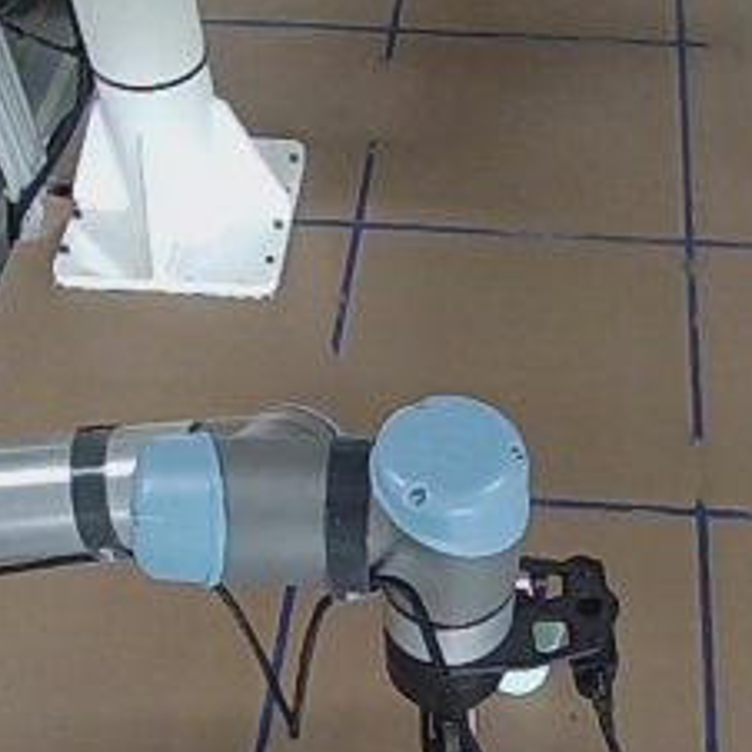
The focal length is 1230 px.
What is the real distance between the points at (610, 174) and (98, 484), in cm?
100.5
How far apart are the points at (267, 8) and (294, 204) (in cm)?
43.6
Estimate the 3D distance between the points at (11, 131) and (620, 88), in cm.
77.6
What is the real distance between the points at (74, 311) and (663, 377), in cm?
66.9
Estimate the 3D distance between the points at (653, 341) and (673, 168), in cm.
31.0
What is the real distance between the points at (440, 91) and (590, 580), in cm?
110.3
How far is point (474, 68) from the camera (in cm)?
166.2
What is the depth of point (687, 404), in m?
1.322
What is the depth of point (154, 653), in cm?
114.7
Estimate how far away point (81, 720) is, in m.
1.104
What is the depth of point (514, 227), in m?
1.477
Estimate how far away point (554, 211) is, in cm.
150.1
